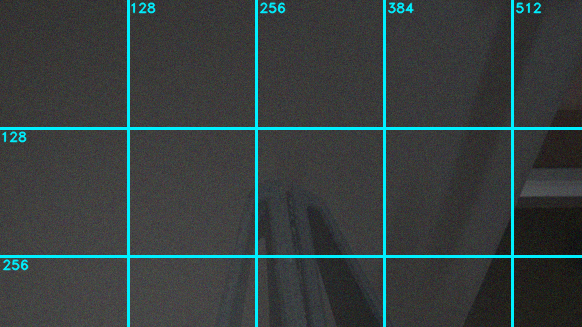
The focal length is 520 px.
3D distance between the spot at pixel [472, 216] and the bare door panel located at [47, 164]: 40 cm
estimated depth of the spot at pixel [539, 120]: 46 cm
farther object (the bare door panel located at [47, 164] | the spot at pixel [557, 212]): the spot at pixel [557, 212]
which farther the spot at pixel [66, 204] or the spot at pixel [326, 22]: the spot at pixel [66, 204]
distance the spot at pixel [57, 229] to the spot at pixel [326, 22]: 31 cm
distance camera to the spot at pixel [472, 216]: 51 cm
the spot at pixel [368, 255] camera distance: 53 cm
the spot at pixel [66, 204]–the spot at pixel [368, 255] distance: 30 cm
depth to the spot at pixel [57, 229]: 47 cm
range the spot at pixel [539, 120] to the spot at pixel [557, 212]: 77 cm
